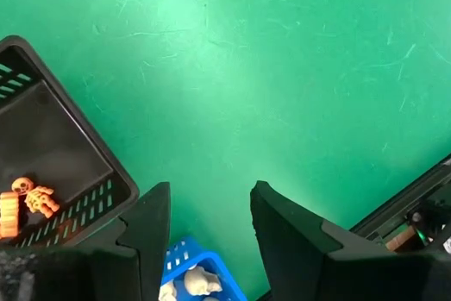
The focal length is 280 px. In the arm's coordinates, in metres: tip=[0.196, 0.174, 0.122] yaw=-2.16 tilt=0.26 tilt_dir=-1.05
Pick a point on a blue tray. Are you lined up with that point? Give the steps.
Blue tray: pixel (193, 279)
Where the gripper would land: (182, 151)
Error right in the image ≈ 0.008 m
Error up in the image ≈ -0.105 m
Image right, in the arm's axes = (cos(yaw), sin(yaw)) = (cos(-2.16), sin(-2.16)) = (-0.556, -0.831)
Image up, in the arm's axes = (-sin(yaw), cos(yaw)) = (0.831, -0.556)
Move = error right × image right + error up × image up = 0.008 × (-0.556, -0.831) + (-0.105) × (0.831, -0.556) = (-0.092, 0.052) m
Goal = tip + move = (0.196, 0.174) + (-0.092, 0.052) = (0.104, 0.226) m
Distance to move = √((-0.092)² + 0.052²) = 0.106 m
Lined up (within 0.02 m)? 0.106 ≥ 0.02, so no
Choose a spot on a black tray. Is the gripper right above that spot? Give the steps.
Black tray: pixel (12, 154)
Where the gripper would land: (182, 151)
Error right in the image ≈ -0.125 m
Error up in the image ≈ 0.001 m
Image right, in the arm's axes = (cos(yaw), sin(yaw)) = (cos(-2.16), sin(-2.16)) = (-0.556, -0.831)
Image up, in the arm's axes = (-sin(yaw), cos(yaw)) = (0.831, -0.556)
Move = error right × image right + error up × image up = -0.125 × (-0.556, -0.831) + 0.001 × (0.831, -0.556) = (0.070, 0.103) m
Goal = tip + move = (0.196, 0.174) + (0.070, 0.103) = (0.266, 0.277) m
Distance to move = √(0.070² + 0.103²) = 0.125 m
Lined up (within 0.02 m)? 0.125 ≥ 0.02, so no
